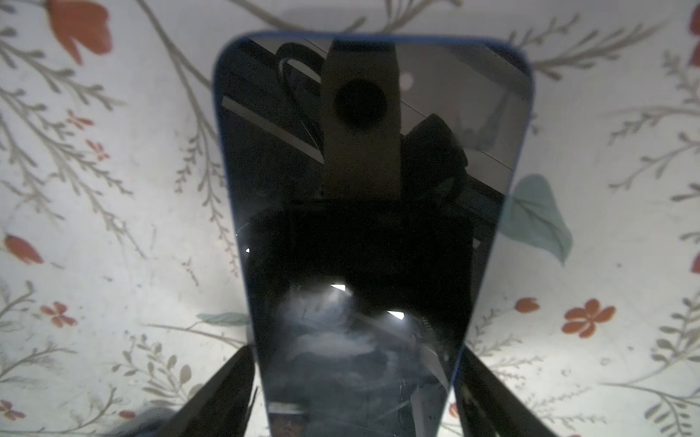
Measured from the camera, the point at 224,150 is 2.6 inches away.
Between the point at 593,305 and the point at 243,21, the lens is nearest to the point at 243,21.
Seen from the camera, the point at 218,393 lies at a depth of 2.8 inches.
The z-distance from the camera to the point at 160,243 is 3.0 inches.
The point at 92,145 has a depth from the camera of 2.6 inches.
